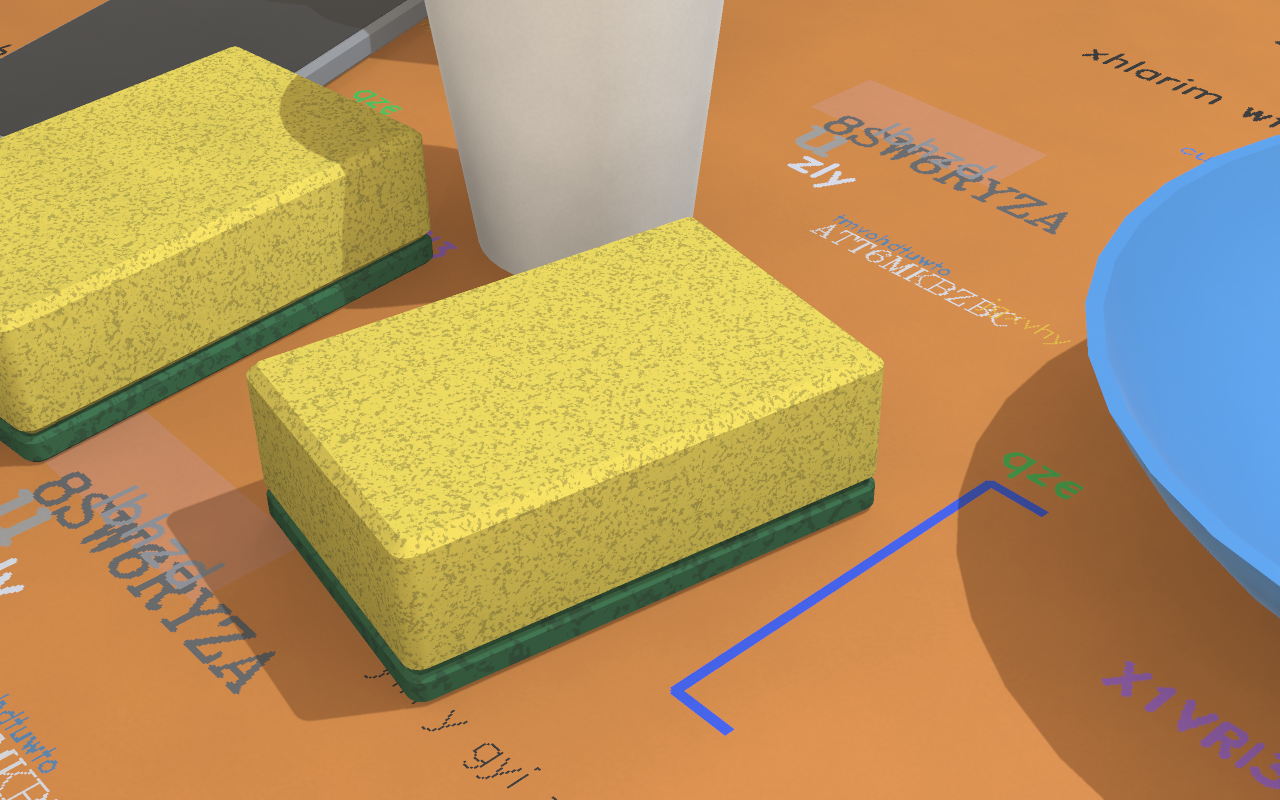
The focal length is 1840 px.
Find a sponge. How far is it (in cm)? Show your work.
Pixel: (562, 448)
Opposite edges: (298, 551), (827, 318)
Size in the image = √((827 − 298)² + (551 − 318)²) = 578 px
True size ≈ 10.0 cm
Depth = focal length × true size ÷ size in the image = 1840 × 10.0 ÷ 578 = 31.8 cm
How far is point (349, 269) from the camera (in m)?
0.386
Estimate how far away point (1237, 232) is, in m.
0.352
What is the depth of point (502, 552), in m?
0.285
